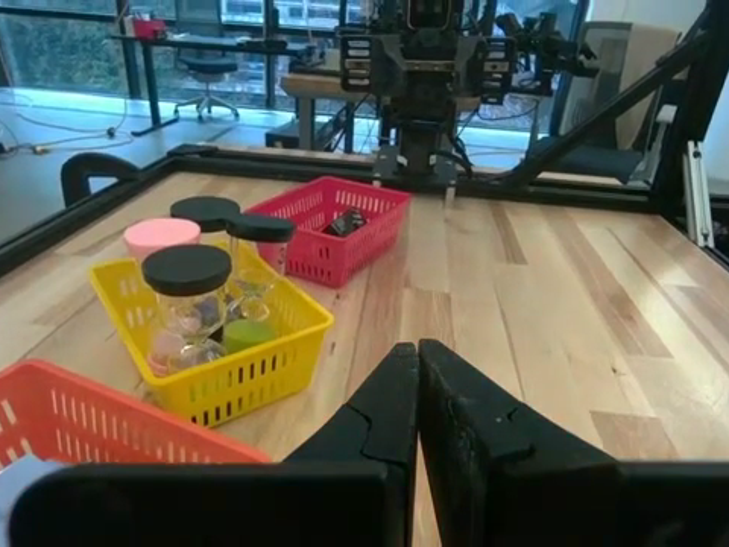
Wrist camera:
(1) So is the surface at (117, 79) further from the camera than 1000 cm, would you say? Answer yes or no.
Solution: No
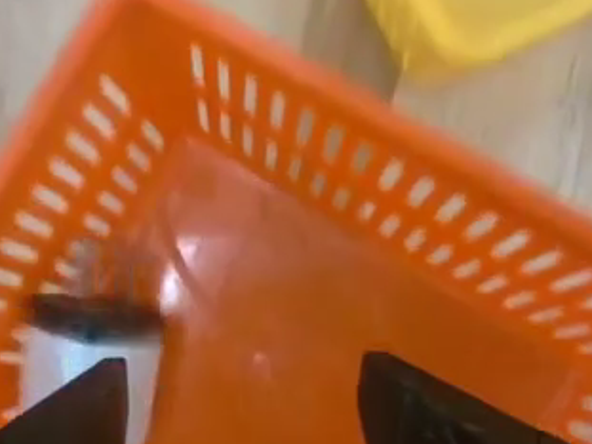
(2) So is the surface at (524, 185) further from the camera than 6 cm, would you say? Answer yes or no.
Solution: Yes
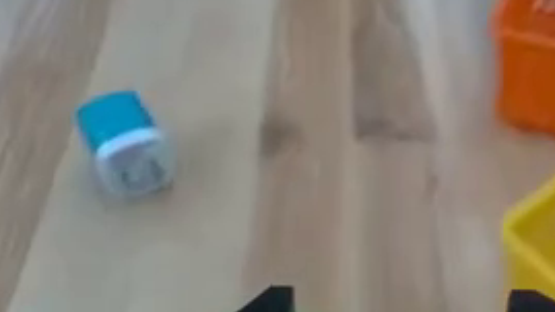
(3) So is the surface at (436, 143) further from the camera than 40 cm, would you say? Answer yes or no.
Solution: No
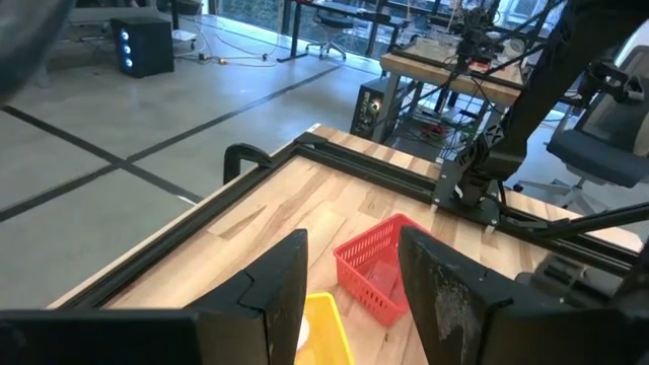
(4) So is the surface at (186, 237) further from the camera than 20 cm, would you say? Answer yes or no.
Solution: Yes
